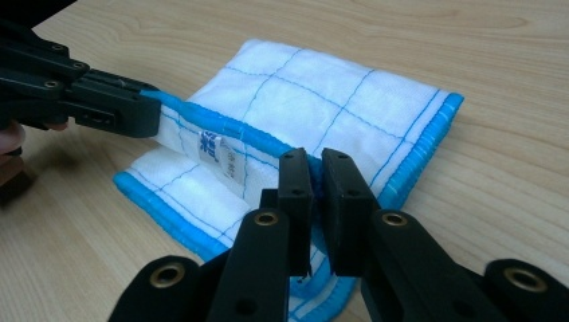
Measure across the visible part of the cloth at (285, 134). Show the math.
Actual span ~ 17.7 cm
Endpoints: (116, 181), (443, 91)
Apparent span = sqrt((443 - 116)**2 + (181 - 91)**2) = 339 px
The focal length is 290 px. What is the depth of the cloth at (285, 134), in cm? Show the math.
Distance from the camera = focal length * actual span / apparent span = 290 * 17.7 / 339 = 15.1 cm
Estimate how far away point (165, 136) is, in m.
0.160
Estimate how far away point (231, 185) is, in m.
0.149
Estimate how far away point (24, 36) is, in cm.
15.7
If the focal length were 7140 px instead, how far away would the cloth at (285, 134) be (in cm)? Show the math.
Distance from the camera = focal length * actual span / apparent span = 7140 * 17.7 / 339 = 372.8 cm
